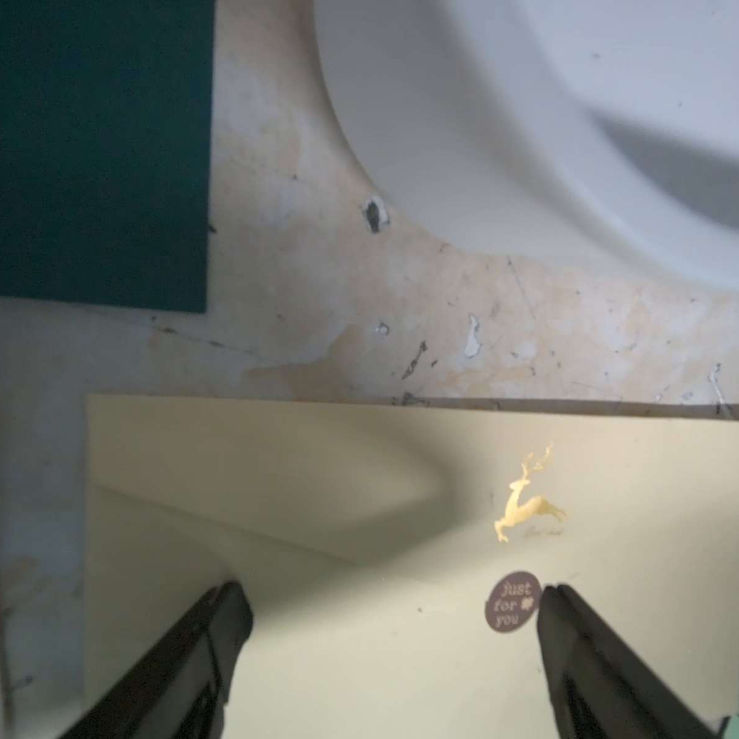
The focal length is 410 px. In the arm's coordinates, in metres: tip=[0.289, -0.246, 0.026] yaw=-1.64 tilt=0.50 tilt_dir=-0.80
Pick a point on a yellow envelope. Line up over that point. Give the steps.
Yellow envelope: at (344, 506)
Going straight down, the gripper lands at: (384, 576)
Offset right in the image: about -0.009 m
Offset up in the image: about 0.018 m
Image right, in the arm's axes = (cos(yaw), sin(yaw)) = (cos(-1.64), sin(-1.64)) = (-0.069, -0.998)
Image up, in the arm's axes = (-sin(yaw), cos(yaw)) = (0.998, -0.069)
Move = offset right * image right + offset up * image up = -0.009 * (-0.069, -0.998) + 0.018 * (0.998, -0.069) = (0.019, 0.008) m
New position = tip + move = (0.289, -0.246) + (0.019, 0.008) = (0.308, -0.238) m
Length of the move = sqrt(0.019^2 + 0.008^2) = 0.021 m
Already lined up (within 0.02 m)? 0.021 >= 0.02, so no
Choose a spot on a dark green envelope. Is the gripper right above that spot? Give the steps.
Dark green envelope: at (20, 121)
Going straight down, the gripper lands at: (384, 576)
Offset right in the image: about -0.068 m
Offset up in the image: about 0.094 m
Image right, in the arm's axes = (cos(yaw), sin(yaw)) = (cos(-1.64), sin(-1.64)) = (-0.069, -0.998)
Image up, in the arm's axes = (-sin(yaw), cos(yaw)) = (0.998, -0.069)
Move = offset right * image right + offset up * image up = -0.068 * (-0.069, -0.998) + 0.094 * (0.998, -0.069) = (0.099, 0.061) m
New position = tip + move = (0.289, -0.246) + (0.099, 0.061) = (0.388, -0.185) m
Length of the move = sqrt(0.099^2 + 0.061^2) = 0.116 m
Lined up (within 0.02 m)? 0.116 >= 0.02, so no
